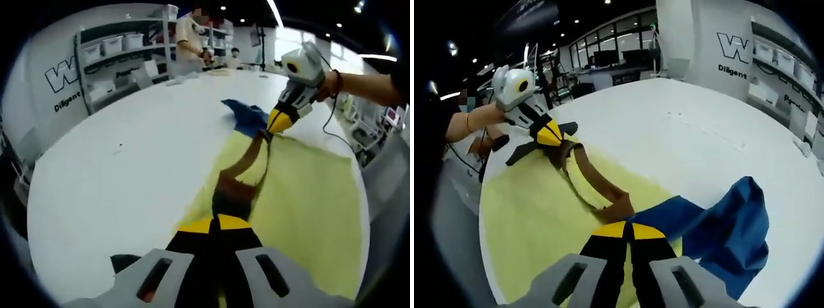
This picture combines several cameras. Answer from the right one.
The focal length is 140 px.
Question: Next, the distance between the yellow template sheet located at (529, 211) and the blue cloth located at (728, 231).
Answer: 279 millimeters.

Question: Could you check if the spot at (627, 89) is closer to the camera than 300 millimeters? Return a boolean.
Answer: False

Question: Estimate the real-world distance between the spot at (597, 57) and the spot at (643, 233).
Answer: 3020 millimeters.

